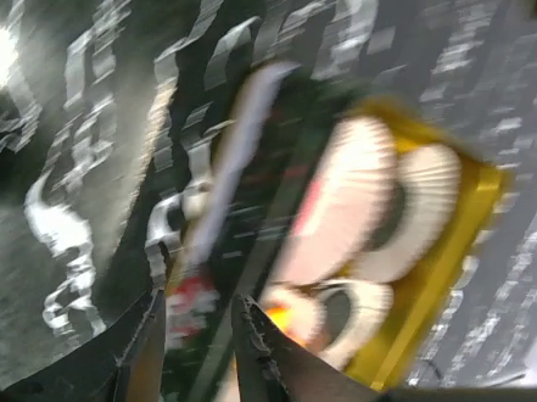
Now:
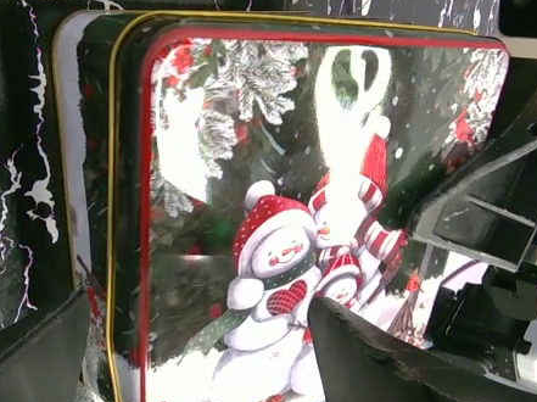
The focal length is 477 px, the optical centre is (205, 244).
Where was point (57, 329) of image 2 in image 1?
on the gripper
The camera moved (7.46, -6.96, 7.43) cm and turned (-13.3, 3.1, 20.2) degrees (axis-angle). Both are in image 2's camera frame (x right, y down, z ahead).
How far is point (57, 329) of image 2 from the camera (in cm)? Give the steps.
Same point in image 1: it moves with the camera, so can't triangulate
Depth: about 11.9 cm
